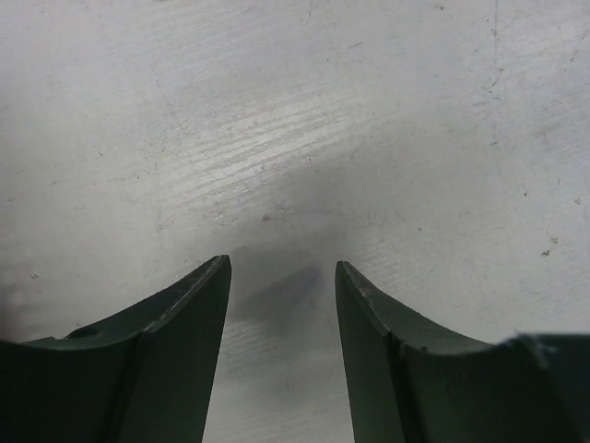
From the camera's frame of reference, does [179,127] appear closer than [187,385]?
No

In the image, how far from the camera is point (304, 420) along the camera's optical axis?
0.570 ft

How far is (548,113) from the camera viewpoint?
152 mm

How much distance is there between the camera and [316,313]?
0.166m

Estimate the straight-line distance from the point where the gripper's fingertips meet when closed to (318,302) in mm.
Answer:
29

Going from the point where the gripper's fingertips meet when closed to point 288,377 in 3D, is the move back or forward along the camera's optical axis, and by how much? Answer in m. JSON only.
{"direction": "forward", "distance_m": 0.021}

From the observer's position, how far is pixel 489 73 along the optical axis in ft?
0.492

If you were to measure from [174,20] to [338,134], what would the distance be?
83 millimetres

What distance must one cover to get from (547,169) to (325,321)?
11.7 centimetres

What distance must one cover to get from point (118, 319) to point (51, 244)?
108 millimetres

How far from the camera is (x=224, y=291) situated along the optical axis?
0.475 feet

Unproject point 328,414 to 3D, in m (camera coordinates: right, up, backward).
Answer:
(0.017, -0.091, -0.173)

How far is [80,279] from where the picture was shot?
166 mm

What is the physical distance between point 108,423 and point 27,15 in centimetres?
17.0

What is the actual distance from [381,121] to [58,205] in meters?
0.147

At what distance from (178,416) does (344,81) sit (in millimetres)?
134

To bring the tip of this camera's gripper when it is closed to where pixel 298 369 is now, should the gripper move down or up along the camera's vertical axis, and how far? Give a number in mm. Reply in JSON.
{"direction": "down", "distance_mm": 51}

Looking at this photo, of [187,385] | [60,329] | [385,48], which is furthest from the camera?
[60,329]

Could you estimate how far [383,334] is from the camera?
0.244 feet

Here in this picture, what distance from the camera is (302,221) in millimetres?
160

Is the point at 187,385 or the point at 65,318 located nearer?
the point at 187,385

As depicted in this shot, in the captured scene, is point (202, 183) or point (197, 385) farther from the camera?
point (202, 183)

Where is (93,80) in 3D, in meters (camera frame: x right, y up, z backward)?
(-0.085, 0.062, -0.154)

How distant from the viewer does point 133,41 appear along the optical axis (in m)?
0.151

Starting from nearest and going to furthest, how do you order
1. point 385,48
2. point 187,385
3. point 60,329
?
point 187,385 < point 385,48 < point 60,329

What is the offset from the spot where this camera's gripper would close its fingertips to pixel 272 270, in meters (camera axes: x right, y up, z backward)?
(-0.004, -0.003, -0.014)

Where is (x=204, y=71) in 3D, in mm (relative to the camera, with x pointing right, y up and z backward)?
(-38, 65, -152)
